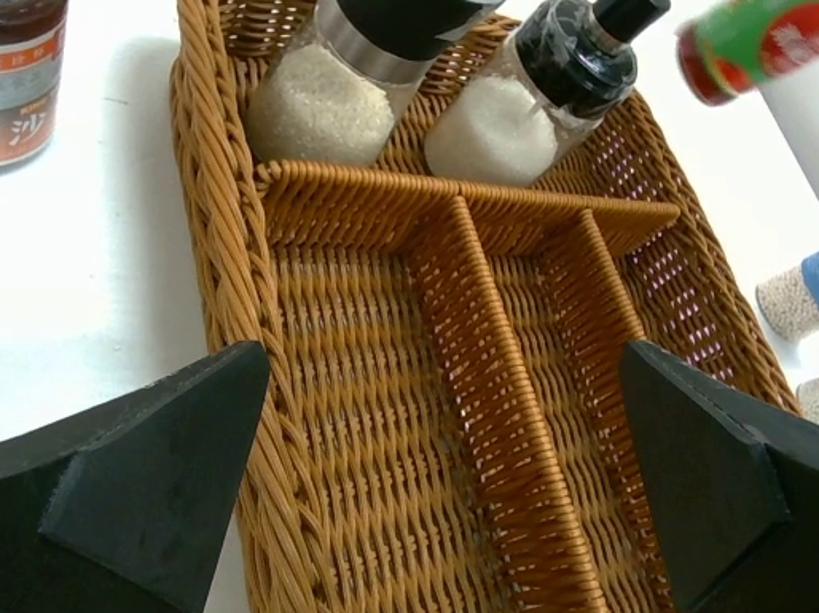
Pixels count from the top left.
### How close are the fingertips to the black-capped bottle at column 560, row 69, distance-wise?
17.7 cm

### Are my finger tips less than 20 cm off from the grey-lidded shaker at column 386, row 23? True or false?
true

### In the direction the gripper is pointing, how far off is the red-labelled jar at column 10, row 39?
9.3 cm

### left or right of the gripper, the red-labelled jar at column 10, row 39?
left

